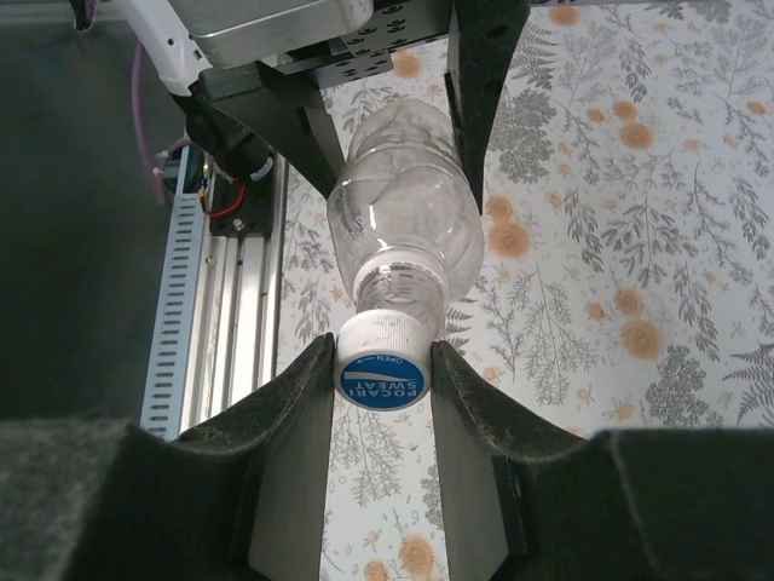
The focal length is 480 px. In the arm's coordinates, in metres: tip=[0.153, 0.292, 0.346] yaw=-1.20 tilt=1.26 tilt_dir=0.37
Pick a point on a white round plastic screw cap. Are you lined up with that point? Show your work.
White round plastic screw cap: pixel (383, 369)
Spot straight below the gripper: (383, 349)
Offset right in the image ≈ 0.000 m
Offset up in the image ≈ -0.009 m
Image right, in the arm's axes = (cos(yaw), sin(yaw)) = (cos(-1.20), sin(-1.20)) = (0.362, -0.932)
Image up, in the arm's axes = (-sin(yaw), cos(yaw)) = (0.932, 0.362)
Move = offset right · image right + offset up · image up = 0.000 · (0.362, -0.932) + (-0.009) · (0.932, 0.362) = (-0.008, -0.003) m
Target = tip + move = (0.153, 0.292) + (-0.008, -0.003) = (0.145, 0.289) m
Length of the move = √((-0.008)² + (-0.003)²) = 0.009 m
Lined up (within 0.02 m)? 0.009 < 0.02, so yes
